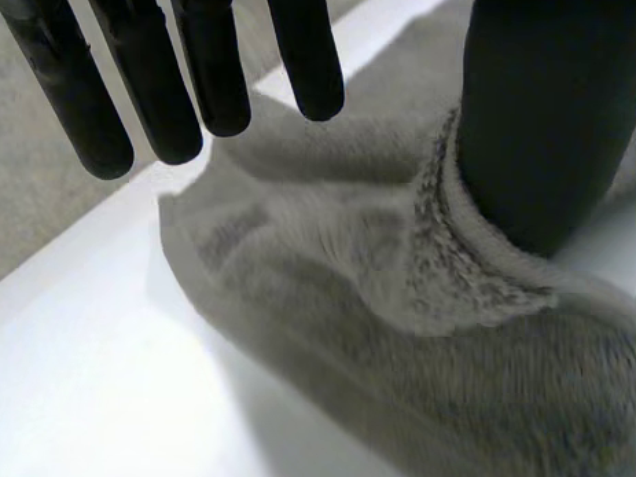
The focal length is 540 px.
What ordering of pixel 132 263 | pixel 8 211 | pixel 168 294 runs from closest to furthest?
pixel 168 294, pixel 132 263, pixel 8 211

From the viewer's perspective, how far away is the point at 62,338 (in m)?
0.39

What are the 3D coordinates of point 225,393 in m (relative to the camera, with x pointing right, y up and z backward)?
(-0.043, -0.072, -0.251)

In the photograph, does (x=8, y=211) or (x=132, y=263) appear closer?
(x=132, y=263)

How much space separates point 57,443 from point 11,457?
0.04 m

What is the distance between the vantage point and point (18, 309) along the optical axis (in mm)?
495

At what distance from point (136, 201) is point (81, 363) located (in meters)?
0.24

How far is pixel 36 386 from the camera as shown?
35.0 centimetres

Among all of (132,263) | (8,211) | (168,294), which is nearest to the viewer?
(168,294)

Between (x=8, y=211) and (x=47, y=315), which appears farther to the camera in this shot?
(x=8, y=211)

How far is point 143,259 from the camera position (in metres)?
0.41

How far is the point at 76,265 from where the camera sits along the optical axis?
498 millimetres

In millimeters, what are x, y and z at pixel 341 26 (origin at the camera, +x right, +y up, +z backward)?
(28, 259, -650)

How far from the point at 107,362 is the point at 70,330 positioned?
3.25 inches

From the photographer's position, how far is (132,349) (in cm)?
32.0

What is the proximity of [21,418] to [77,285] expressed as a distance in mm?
146

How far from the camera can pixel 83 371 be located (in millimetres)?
332

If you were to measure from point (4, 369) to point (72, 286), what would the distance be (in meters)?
0.09

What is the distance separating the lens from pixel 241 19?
2.106ft

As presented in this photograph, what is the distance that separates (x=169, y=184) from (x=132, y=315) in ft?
0.68

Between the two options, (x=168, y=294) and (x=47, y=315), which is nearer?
(x=168, y=294)

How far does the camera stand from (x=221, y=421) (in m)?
0.24

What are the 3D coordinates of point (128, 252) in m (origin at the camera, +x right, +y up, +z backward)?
(-0.160, -0.012, -0.447)
